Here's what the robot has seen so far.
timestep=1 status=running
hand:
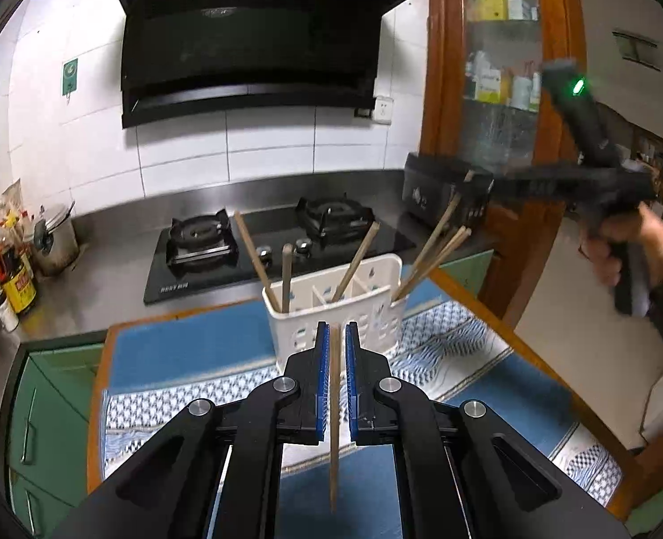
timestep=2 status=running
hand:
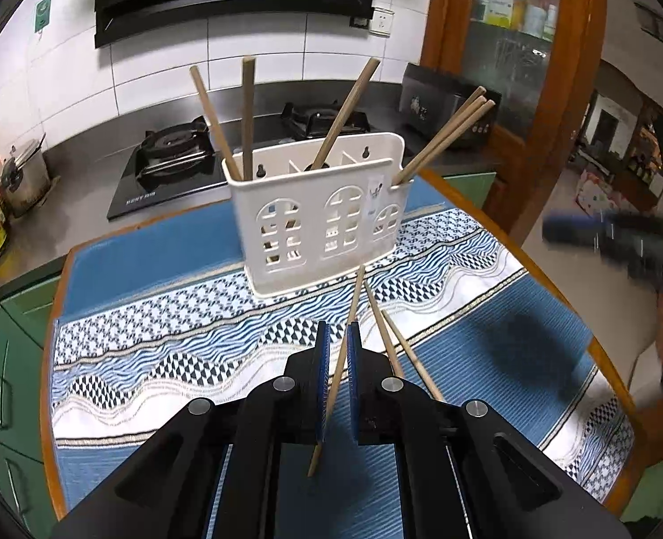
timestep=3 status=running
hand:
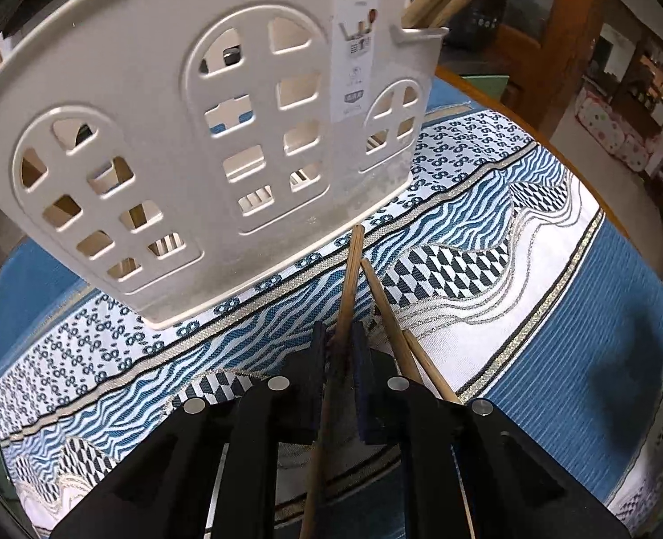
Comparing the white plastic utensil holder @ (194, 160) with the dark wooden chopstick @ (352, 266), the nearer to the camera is the white plastic utensil holder.
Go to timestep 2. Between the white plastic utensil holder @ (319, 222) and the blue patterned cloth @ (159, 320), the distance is 212 millimeters.
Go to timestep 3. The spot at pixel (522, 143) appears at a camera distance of 201 millimeters.
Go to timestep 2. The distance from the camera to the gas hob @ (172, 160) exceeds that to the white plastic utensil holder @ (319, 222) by 290 millimeters.
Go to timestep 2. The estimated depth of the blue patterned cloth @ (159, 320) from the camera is 265 millimeters.
